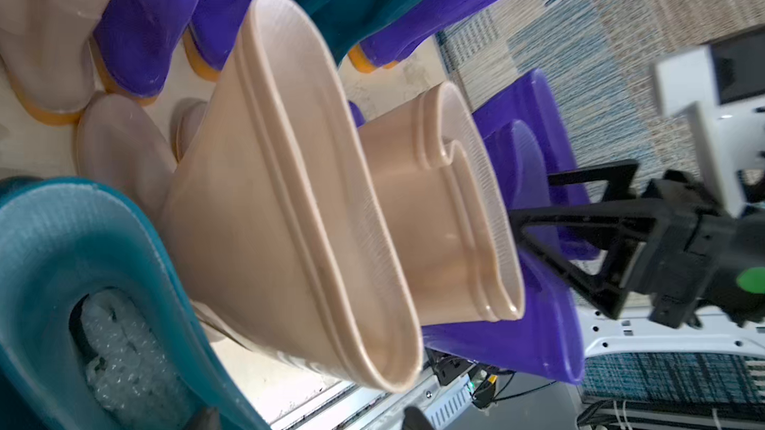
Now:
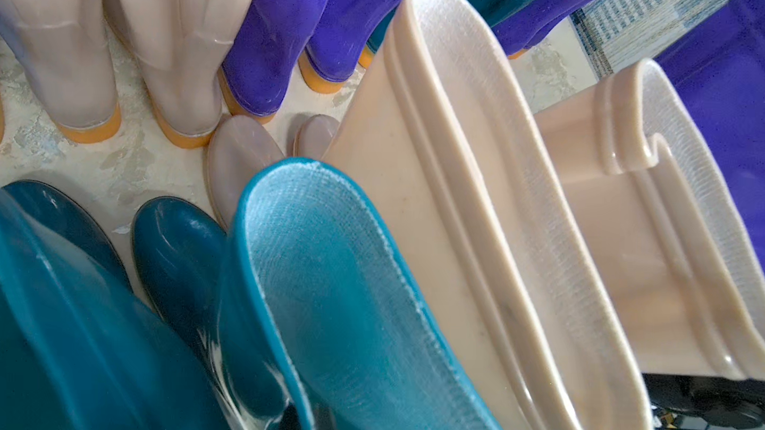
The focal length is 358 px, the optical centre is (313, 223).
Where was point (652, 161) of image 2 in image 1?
[448, 161]
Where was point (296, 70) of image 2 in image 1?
[181, 54]
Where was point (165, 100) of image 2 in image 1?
[21, 69]
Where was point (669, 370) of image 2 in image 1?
[456, 318]
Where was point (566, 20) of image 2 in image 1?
[430, 41]
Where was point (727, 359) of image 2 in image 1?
[487, 307]
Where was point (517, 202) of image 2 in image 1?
[344, 188]
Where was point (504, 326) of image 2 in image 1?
[321, 283]
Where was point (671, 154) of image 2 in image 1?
[465, 156]
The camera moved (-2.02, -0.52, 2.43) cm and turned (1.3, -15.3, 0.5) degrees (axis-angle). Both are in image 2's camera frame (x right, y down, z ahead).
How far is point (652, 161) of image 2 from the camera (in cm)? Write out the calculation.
In image 1: (448, 161)
Lens distortion: small
With the camera's turn undone = (448, 161) rotated by (-1.3, 15.3, -0.5) degrees = (571, 159)
Disparity in x = 571 − 652 = -81 px
Pixels from centre = 571 − 313 = 258 px
Depth = (focal length × move right − pixels from centre × move ahead) ÷ disparity = (358 × (-2.02) − 258 × 2.43) ÷ (-81) = (-723.16 − 626.94) ÷ (-81) = -1350.1 ÷ (-81) = 16.7 cm
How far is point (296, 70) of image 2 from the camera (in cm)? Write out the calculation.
In image 1: (181, 54)
Lens distortion: small, but non-square pixels can throw off triangulation
Depth by eye ≈ 44.2 cm
